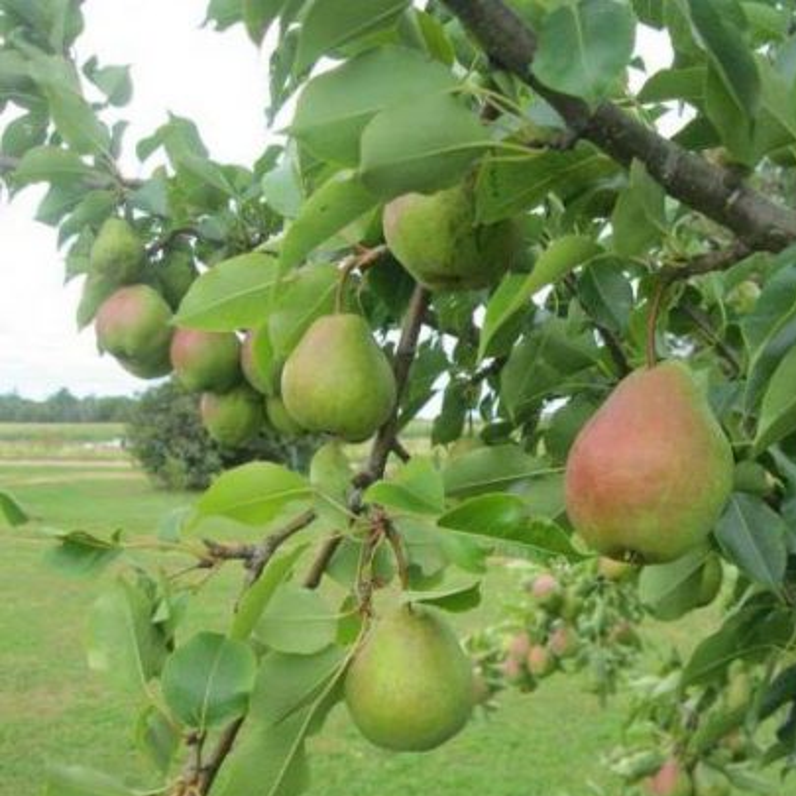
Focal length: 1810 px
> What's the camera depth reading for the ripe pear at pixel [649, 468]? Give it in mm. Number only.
794
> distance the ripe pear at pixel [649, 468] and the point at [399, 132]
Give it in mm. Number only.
182
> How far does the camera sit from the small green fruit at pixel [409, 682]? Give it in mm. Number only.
846
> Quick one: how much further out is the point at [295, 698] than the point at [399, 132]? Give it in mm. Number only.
112
